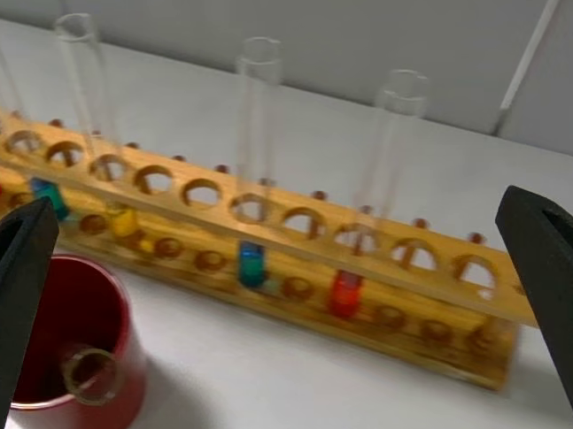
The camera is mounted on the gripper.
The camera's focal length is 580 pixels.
camera proximity the spot at pixel (288, 141) vs the spot at pixel (189, 255) = The spot at pixel (189, 255).
point-to-point distance the spot at pixel (189, 255)–the spot at pixel (421, 150) = 20.9 cm.
more distant of the spot at pixel (421, 150) / the spot at pixel (77, 91) = The spot at pixel (421, 150).
the spot at pixel (354, 343) depth value = 35.9 cm.
distance to the spot at pixel (165, 338) minus distance to the spot at pixel (98, 274) = 7.4 cm.
Euclidean distance the spot at pixel (288, 141) to the spot at pixel (165, 338) = 19.4 cm.
the spot at pixel (354, 343) / the spot at pixel (98, 274) distance = 16.4 cm.
